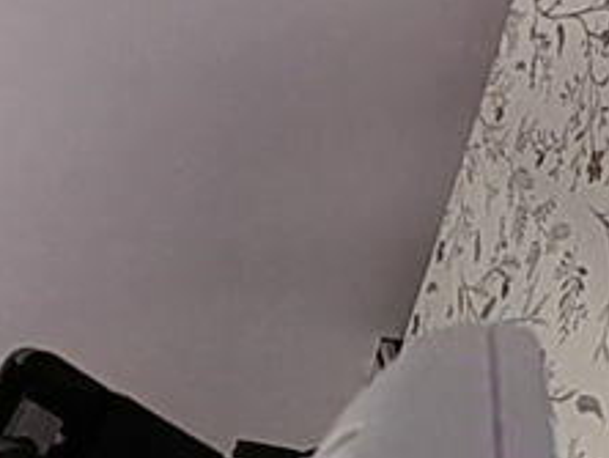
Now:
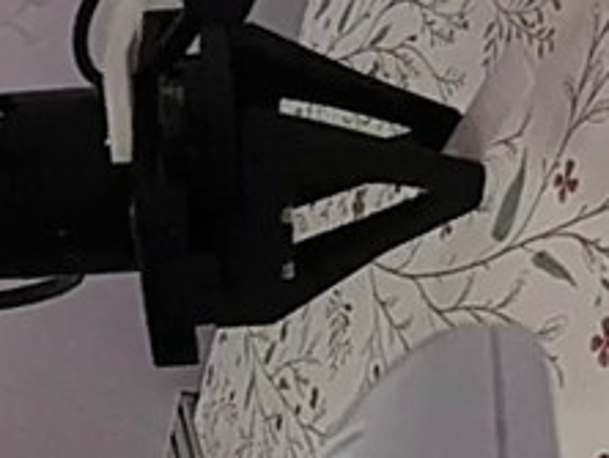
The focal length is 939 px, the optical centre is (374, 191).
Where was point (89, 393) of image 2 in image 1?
[288, 337]
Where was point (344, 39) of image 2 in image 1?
out of view
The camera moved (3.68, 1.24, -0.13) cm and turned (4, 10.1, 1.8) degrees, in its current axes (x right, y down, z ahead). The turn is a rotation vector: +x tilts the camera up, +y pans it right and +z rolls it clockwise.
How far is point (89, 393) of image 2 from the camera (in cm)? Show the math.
In image 1: (288, 337)
Lens distortion: too large to triangulate
Depth ≈ 77.2 cm
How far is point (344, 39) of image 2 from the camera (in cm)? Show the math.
In image 1: out of view, so can't triangulate
Depth ≈ 58.1 cm
